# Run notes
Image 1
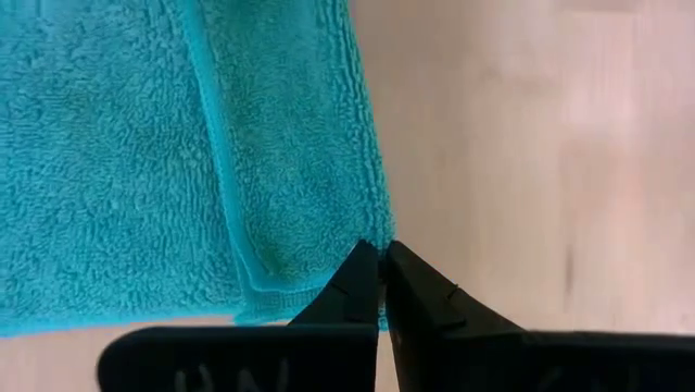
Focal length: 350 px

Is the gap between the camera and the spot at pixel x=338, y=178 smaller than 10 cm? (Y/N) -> N
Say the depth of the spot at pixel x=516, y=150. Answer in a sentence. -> The camera is 16 cm from the spot at pixel x=516, y=150.
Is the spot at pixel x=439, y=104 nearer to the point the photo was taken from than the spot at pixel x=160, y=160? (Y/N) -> N
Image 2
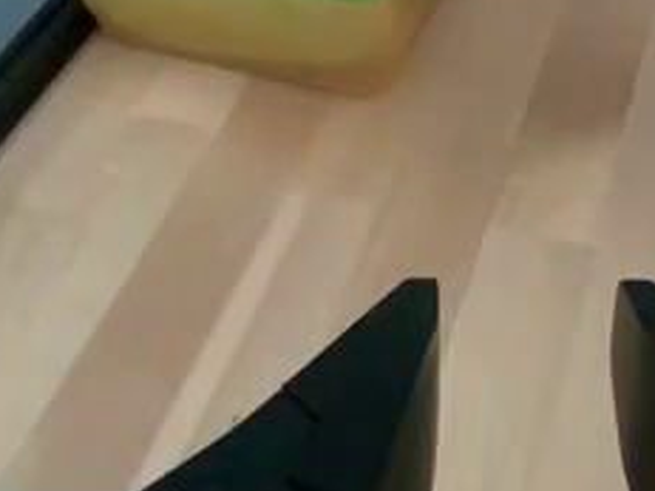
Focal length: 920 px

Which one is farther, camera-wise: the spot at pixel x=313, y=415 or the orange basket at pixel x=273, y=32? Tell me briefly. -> Looks like the orange basket at pixel x=273, y=32.
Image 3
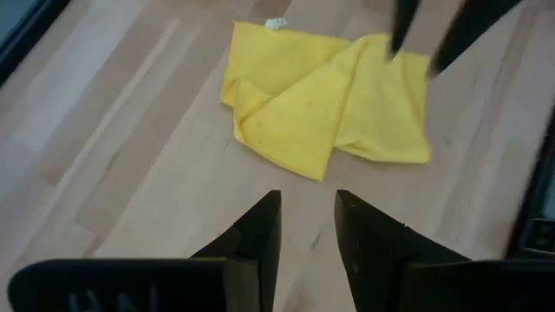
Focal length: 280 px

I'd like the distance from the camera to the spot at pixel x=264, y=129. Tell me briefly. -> Close to 38 cm.
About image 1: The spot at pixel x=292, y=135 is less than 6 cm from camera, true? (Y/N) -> N
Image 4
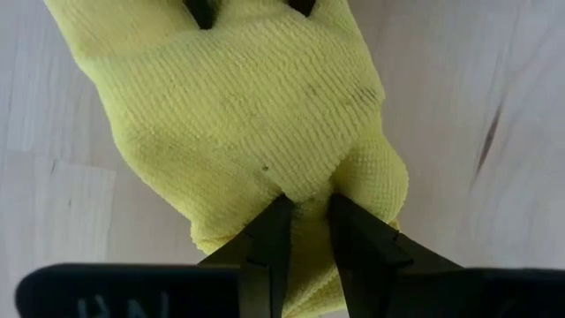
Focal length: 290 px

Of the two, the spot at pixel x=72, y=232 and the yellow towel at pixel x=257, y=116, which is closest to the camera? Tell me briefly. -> Should be the yellow towel at pixel x=257, y=116.
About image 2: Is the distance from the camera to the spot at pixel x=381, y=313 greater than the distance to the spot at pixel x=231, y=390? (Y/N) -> N
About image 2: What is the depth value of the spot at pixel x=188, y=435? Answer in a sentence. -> The spot at pixel x=188, y=435 sits about 36 cm away.
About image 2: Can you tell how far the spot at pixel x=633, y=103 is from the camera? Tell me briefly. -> Depth: 43 cm.
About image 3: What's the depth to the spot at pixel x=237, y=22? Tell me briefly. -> Somewhere near 42 cm.
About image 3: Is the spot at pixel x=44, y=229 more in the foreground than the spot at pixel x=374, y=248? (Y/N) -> N
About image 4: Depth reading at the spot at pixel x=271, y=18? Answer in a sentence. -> I'd estimate 9 cm.
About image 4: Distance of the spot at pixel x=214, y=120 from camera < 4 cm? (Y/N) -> N
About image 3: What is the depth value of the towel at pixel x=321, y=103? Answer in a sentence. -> I'd estimate 39 cm.
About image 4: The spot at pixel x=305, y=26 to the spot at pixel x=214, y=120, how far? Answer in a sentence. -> I'd say 4 cm.
